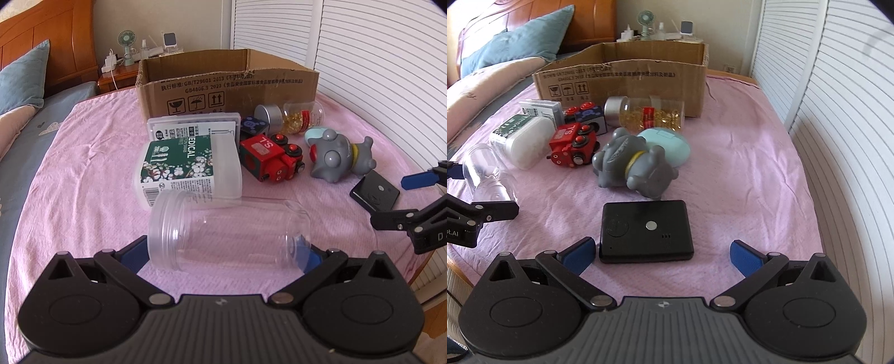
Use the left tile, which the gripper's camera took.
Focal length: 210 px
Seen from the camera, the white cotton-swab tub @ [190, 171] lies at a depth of 147 millimetres.
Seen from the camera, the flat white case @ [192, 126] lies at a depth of 185 millimetres.
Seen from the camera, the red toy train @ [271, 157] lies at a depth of 184 millimetres.
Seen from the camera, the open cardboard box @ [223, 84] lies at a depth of 221 millimetres.
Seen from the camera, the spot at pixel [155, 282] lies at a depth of 129 millimetres.
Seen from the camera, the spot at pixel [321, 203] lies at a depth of 180 millimetres.
